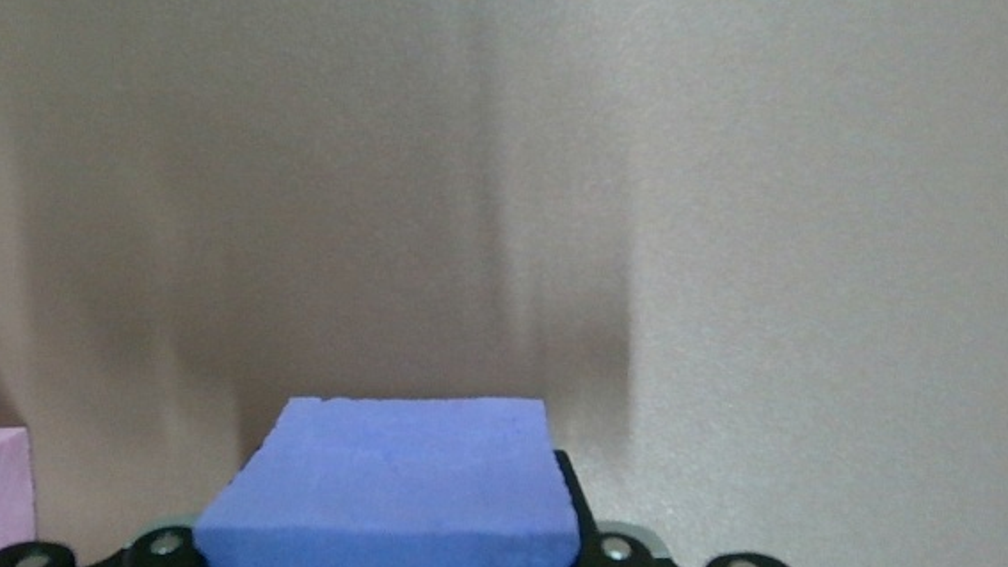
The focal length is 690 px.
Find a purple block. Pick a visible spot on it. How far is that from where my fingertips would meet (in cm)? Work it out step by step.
Where the fingertips would meet: pixel (412, 504), depth ≈ 16.4 cm
Purple block: pixel (388, 530), depth ≈ 10.6 cm
Ahead = object depth − fingertip depth = 10.6 − 16.4 = -5.8 cm
Right of the fingertips ≈ 0.0 cm
Down from the fingertips ≈ -1.8 cm
Straight-line distance = √(ahead² + right² + down²) = √((-5.8)² + 0.0² + (-1.8)²) = 6.1 cm
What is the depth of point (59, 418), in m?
0.170
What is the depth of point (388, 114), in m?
0.162
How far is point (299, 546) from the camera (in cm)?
10.7
